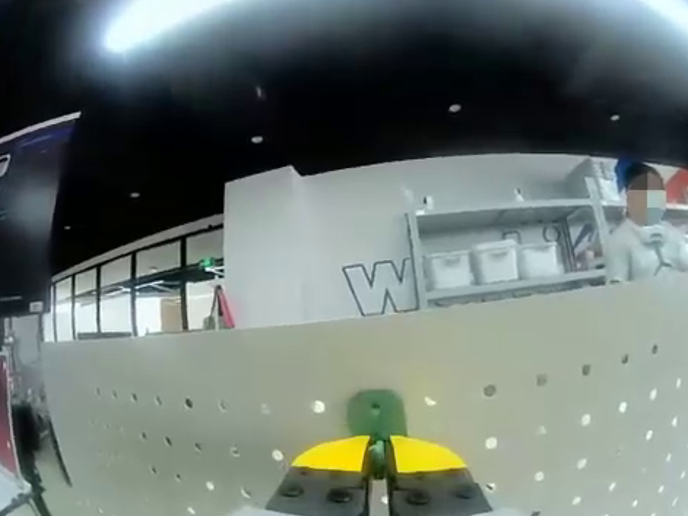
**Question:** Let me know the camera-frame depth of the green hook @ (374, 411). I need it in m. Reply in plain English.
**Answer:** Roughly 0.12 m.

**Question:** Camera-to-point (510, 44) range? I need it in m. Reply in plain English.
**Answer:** Somewhere near 1.55 m.

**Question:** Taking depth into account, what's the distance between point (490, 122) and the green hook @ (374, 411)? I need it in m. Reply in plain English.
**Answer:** They're about 2.91 m apart.

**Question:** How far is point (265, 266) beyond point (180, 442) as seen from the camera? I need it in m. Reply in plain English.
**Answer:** Roughly 2.60 m.

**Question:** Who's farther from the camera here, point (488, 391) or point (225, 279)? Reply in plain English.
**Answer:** point (225, 279)

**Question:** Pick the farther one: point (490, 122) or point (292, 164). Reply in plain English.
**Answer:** point (292, 164)

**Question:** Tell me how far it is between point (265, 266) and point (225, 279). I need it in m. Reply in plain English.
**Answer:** It comes to 0.43 m.

